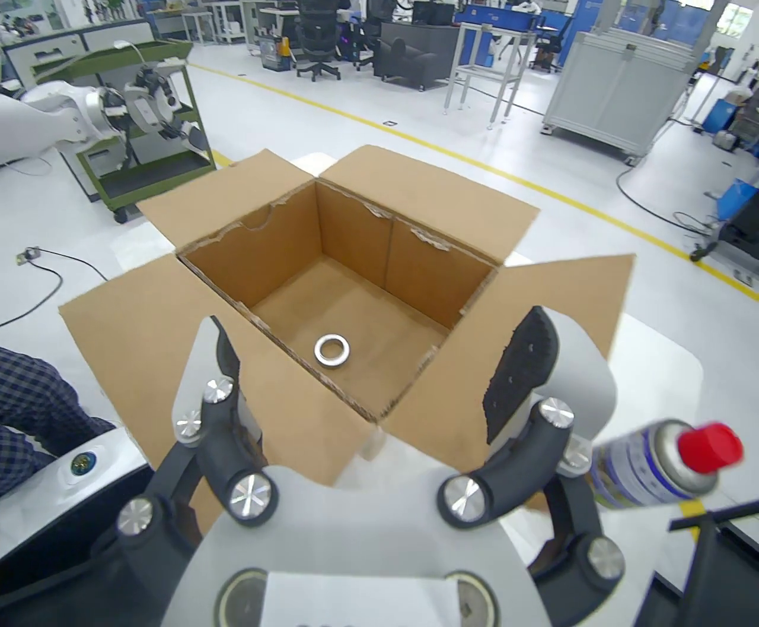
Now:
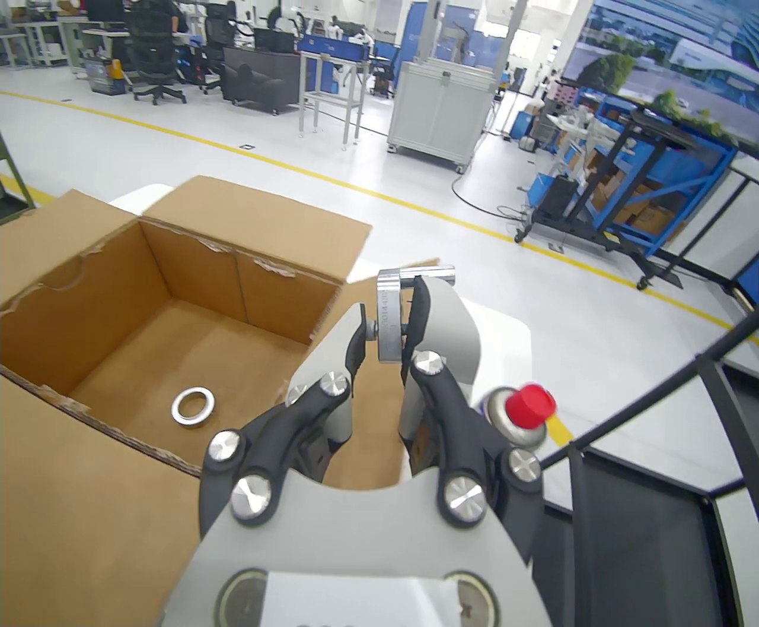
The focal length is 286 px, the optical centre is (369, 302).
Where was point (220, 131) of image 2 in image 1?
[371, 107]
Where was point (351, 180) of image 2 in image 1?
[492, 162]
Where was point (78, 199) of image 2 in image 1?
[270, 157]
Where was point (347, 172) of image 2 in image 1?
[489, 153]
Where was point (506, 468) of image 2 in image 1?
on the gripper
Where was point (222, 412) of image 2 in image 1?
[354, 362]
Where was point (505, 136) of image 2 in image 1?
[696, 127]
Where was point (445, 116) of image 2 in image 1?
[621, 95]
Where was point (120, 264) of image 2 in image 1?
[296, 217]
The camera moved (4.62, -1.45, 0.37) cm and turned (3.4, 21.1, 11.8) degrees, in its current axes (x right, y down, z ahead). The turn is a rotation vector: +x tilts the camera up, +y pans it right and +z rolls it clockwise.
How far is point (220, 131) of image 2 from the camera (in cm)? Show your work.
Match in image 1: (371, 107)
Lens distortion: small
With the camera's turn undone = (371, 107) rotated by (-3.4, -21.1, -11.8) degrees = (222, 129)
Disparity in x = 222 − 220 = 2 px, too small to triangulate
Estimated depth ≈ 286.6 cm
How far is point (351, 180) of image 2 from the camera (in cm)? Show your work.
Match in image 1: (492, 162)
Lens distortion: small
With the camera's turn undone = (492, 162) rotated by (-3.4, -21.1, -11.8) degrees = (353, 181)
Disparity in x = 353 − 351 = 2 px, too small to triangulate
Estimated depth ≈ 243.3 cm
